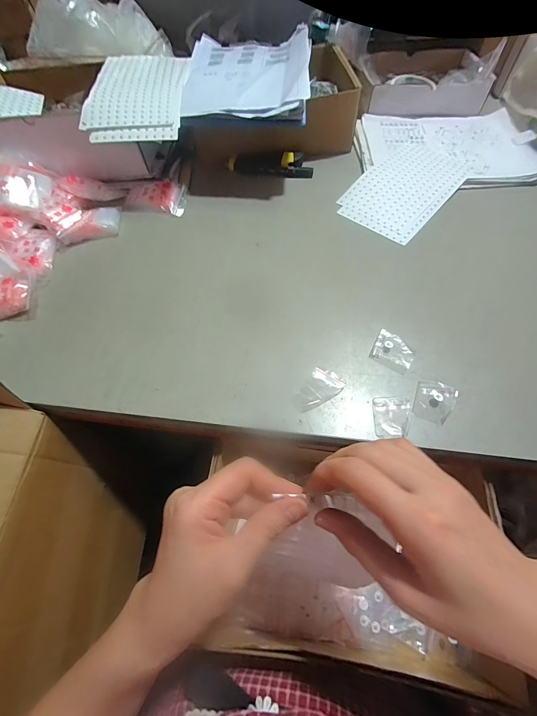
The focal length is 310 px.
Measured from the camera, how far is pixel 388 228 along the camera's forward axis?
47.8 cm

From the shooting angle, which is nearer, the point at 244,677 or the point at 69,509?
the point at 244,677

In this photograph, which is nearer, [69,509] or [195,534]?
[195,534]

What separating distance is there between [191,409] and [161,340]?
0.333ft

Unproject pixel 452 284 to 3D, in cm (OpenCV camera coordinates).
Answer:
(25.0, -9.9, 41.9)

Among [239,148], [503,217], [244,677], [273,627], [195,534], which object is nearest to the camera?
[195,534]

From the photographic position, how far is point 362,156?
0.562 metres

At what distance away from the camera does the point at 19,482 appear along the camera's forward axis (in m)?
0.320

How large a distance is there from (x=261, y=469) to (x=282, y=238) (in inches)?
14.45

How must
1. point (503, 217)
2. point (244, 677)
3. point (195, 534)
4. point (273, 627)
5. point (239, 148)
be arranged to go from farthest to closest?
point (239, 148) > point (503, 217) > point (273, 627) > point (244, 677) > point (195, 534)

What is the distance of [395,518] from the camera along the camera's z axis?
0.567ft

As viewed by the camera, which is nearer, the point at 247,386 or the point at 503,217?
the point at 247,386

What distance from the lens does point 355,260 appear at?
45.2 centimetres

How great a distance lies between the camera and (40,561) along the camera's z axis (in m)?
0.334

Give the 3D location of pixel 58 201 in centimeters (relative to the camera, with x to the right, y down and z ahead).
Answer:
(-32.6, -24.2, 47.8)

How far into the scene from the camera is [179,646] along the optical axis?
193 millimetres

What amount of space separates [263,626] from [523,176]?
75.9cm

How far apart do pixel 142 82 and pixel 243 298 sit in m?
0.399

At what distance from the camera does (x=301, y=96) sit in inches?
17.25

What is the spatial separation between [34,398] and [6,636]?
231 mm

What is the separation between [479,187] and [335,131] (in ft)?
0.867

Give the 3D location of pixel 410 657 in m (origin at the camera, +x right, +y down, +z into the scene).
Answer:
(0.148, 0.314, 0.323)

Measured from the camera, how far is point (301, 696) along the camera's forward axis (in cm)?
26.9
